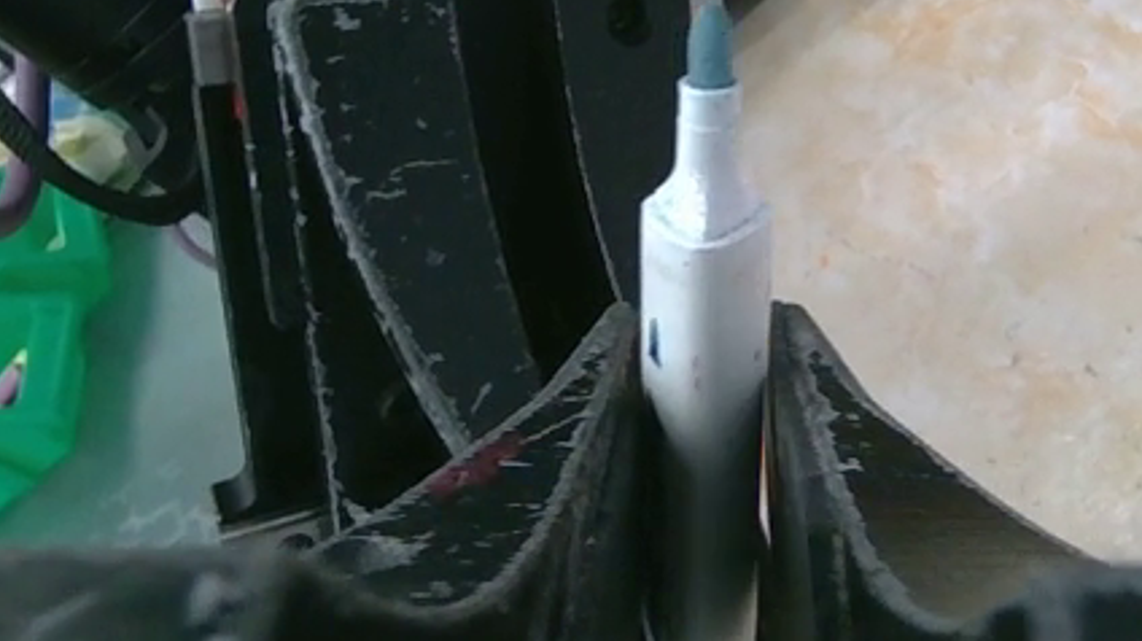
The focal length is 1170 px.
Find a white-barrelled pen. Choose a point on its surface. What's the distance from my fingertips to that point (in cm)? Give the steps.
Where the fingertips would meet: pixel (712, 331), depth ~ 14.9 cm
White-barrelled pen: pixel (707, 257), depth ~ 10.4 cm
Forward = object depth - fingertip depth = 10.4 - 14.9 = -4.5 cm
Right of the fingertips ~ 0.1 cm
Down from the fingertips ~ -1.3 cm
Distance = sqrt(forward**2 + right**2 + down**2) = sqrt((-4.5)**2 + 0.1**2 + (-1.3)**2) = 4.7 cm
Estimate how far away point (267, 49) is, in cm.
15.0
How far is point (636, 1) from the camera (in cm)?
16.3
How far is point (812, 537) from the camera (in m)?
0.08
